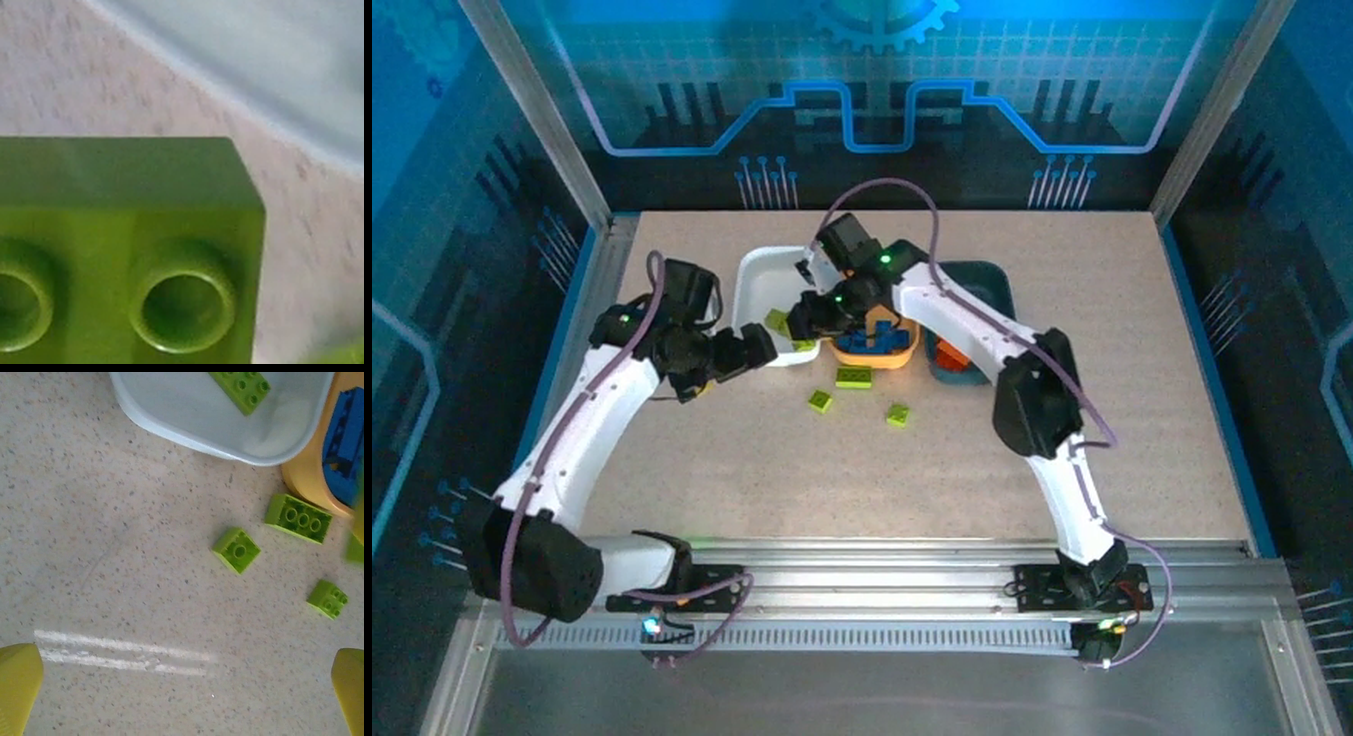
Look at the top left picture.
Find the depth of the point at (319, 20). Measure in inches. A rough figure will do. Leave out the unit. 9
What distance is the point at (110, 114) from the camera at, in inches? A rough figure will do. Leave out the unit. 11
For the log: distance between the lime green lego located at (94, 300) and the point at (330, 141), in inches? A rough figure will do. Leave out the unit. 4
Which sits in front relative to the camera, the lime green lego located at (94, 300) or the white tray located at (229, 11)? lime green lego
